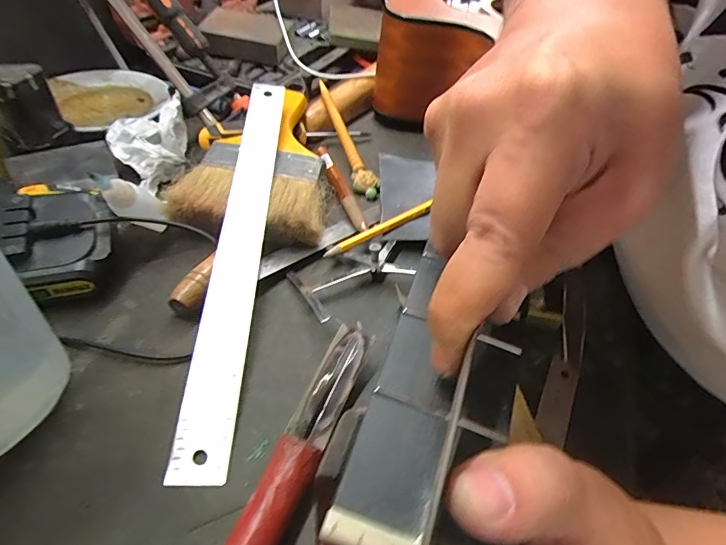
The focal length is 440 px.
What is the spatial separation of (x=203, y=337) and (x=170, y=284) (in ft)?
0.236

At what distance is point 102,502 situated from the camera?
8.12 inches

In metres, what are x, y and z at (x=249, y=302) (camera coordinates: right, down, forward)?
(-0.072, 0.019, 0.279)

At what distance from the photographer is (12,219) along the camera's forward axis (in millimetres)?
269

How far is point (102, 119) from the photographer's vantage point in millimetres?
447

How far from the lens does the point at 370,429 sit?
13.2 centimetres

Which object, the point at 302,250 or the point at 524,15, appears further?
the point at 302,250

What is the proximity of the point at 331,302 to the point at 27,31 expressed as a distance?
38.0 centimetres

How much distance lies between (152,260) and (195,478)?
16.5 cm

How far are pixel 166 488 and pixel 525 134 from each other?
0.725 ft

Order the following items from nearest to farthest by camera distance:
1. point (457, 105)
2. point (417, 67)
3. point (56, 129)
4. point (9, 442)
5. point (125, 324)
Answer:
1. point (457, 105)
2. point (9, 442)
3. point (125, 324)
4. point (56, 129)
5. point (417, 67)

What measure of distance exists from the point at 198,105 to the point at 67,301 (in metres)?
0.229

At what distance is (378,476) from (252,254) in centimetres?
20.5

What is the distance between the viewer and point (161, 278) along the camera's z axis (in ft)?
1.018

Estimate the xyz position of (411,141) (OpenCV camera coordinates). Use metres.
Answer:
(0.053, -0.143, 0.479)

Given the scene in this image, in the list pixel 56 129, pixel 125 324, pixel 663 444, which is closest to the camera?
pixel 125 324

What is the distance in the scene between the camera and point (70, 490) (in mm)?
207

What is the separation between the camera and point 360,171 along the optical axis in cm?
40.4

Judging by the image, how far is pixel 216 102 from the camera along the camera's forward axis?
44.9 centimetres

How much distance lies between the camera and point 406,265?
13.86 inches

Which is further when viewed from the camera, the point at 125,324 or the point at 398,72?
the point at 398,72

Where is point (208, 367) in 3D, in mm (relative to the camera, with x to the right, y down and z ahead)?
(-88, 54, 249)
